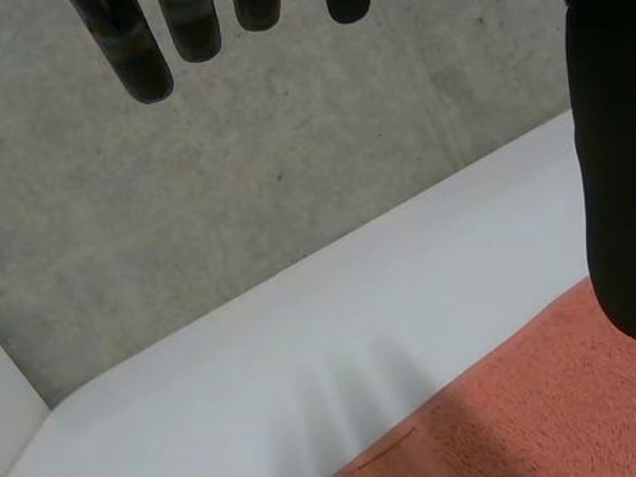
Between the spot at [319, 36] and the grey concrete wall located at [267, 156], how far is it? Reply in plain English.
Somewhere around 15.0 centimetres.
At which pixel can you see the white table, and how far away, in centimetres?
[337, 337], 41.4 centimetres
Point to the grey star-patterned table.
The camera can't see the grey star-patterned table from here.
